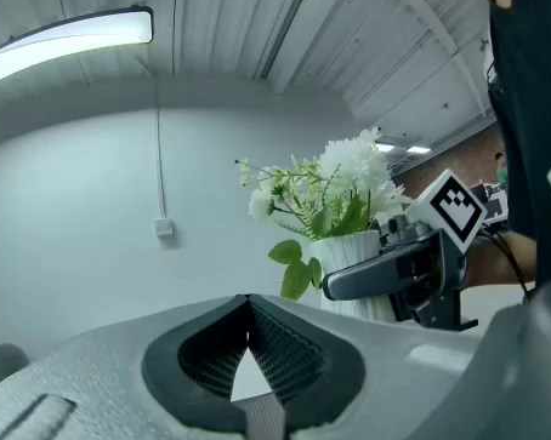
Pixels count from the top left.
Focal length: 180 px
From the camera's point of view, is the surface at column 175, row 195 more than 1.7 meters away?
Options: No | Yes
No
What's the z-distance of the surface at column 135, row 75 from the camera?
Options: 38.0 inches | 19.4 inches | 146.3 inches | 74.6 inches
38.0 inches
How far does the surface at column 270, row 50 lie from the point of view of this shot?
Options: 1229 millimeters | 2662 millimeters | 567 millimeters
1229 millimeters
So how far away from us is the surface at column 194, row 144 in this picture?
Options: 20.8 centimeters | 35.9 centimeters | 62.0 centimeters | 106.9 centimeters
106.9 centimeters
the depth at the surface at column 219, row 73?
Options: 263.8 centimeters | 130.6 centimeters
130.6 centimeters
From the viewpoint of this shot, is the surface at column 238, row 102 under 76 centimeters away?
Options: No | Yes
No
